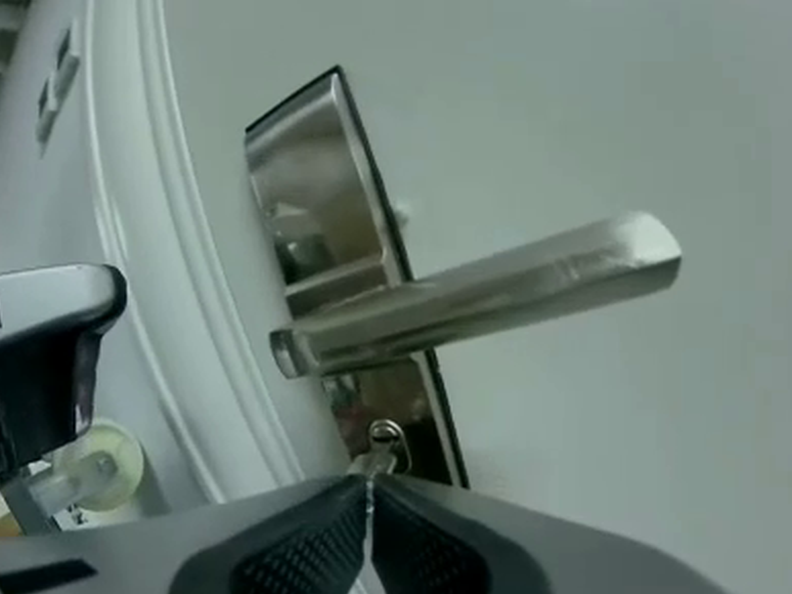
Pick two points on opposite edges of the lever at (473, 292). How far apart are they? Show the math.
Actual size ≈ 1.9 cm
Edges: (466, 264), (485, 335)
Size in pixels = √((485 − 466)² + (335 − 264)²) = 73 px
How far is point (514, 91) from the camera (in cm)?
10.4
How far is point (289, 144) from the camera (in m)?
0.144
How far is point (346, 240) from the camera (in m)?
0.144
